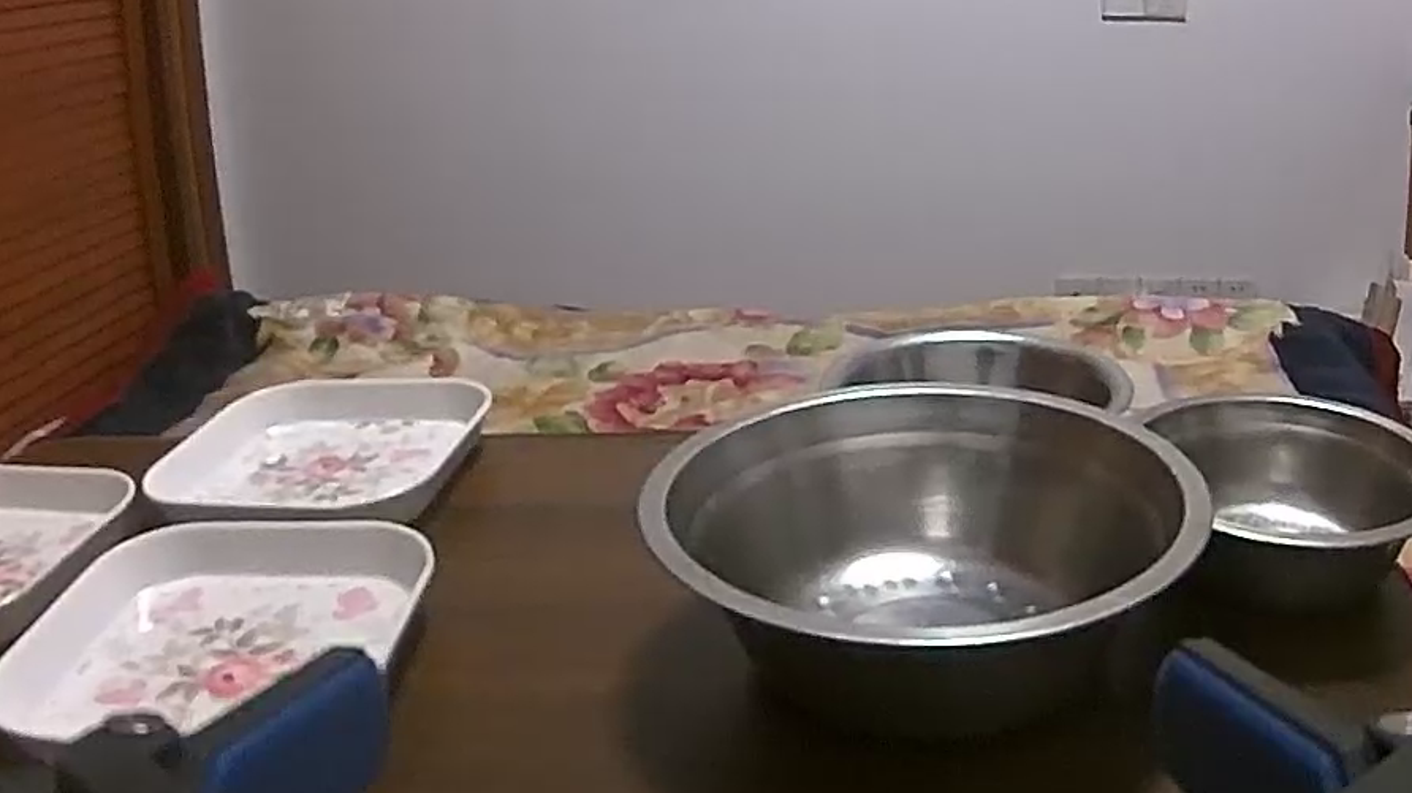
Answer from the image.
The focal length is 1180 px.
(1) Would taping a card over the right half of the image leave the smaller steel bowl located at x=1322, y=488 mostly uncovered?
A. no B. yes
Solution: A.
(2) If the frame stays fixed, which way must the picture move to put the smaller steel bowl located at x=1322, y=488 in the centre, right or left?
A. right B. left
Solution: B.
